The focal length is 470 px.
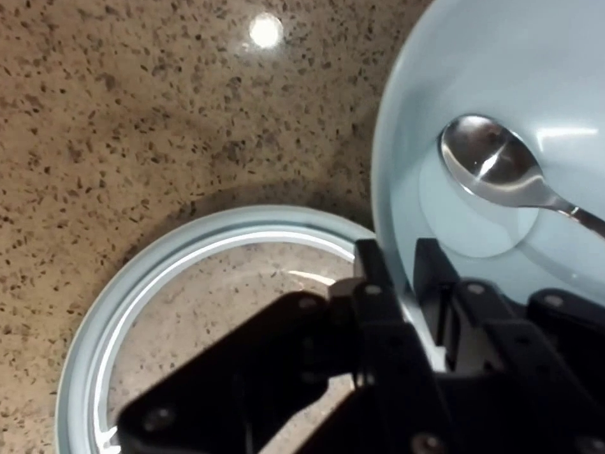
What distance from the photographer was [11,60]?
0.21 metres

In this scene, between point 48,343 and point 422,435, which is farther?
point 48,343

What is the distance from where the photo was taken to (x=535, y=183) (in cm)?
22.4

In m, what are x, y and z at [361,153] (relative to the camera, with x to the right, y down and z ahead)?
(0.030, -0.038, 0.241)

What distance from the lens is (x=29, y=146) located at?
209 mm

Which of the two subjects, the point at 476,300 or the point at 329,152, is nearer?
the point at 476,300

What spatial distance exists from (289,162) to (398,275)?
0.09 metres

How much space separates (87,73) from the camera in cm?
21.4

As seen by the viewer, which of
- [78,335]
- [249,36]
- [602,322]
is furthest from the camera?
[249,36]

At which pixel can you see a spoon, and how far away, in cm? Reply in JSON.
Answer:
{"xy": [491, 158], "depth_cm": 22.4}

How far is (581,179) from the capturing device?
8.84 inches

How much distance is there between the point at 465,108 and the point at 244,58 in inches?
4.24

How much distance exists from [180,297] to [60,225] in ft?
0.20

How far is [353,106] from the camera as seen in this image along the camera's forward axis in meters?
0.24

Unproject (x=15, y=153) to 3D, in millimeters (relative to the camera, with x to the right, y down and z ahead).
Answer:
(-125, -32, 208)

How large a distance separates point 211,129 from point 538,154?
0.16 m

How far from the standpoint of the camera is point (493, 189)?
0.738 ft

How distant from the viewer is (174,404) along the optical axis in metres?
0.09
